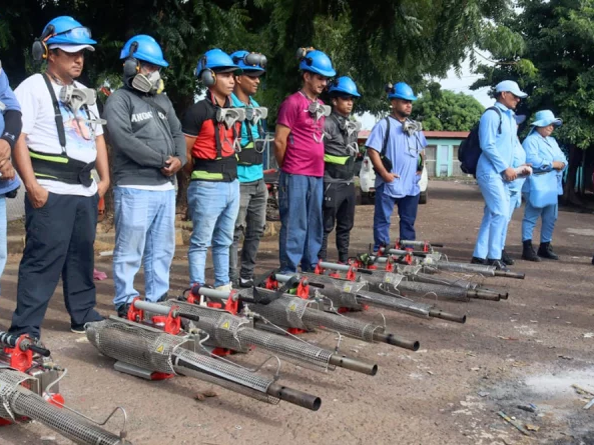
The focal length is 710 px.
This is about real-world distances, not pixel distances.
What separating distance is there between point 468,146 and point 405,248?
150 cm

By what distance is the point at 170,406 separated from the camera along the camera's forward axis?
12.5 feet

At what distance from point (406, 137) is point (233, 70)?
2.93 m

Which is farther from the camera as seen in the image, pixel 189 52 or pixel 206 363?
pixel 189 52

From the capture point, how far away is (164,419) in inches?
143

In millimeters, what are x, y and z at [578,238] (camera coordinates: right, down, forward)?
(4752, 271, 12032)

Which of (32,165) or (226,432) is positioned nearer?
(226,432)

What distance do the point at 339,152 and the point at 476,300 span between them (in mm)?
2010

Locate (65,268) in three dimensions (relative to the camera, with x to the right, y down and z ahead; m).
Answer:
(-1.62, 0.32, 4.98)

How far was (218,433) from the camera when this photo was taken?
3477 millimetres

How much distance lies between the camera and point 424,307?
5.21 metres

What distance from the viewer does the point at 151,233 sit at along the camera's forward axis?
517 centimetres

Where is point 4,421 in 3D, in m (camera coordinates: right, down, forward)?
(-1.44, 0.98, 3.50)

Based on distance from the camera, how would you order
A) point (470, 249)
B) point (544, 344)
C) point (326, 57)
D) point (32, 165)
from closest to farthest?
1. point (32, 165)
2. point (544, 344)
3. point (326, 57)
4. point (470, 249)

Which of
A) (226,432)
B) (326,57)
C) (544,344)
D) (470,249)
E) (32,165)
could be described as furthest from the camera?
(470,249)

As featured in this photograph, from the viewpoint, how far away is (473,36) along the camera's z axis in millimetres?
6974

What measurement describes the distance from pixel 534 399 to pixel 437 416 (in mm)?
694

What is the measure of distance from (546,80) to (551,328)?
16.2 meters

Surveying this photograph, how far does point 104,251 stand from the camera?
9121 millimetres

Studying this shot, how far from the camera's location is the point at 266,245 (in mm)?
10420

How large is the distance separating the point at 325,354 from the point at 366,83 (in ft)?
23.6

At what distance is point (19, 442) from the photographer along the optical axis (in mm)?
3328

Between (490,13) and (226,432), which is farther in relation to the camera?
(490,13)
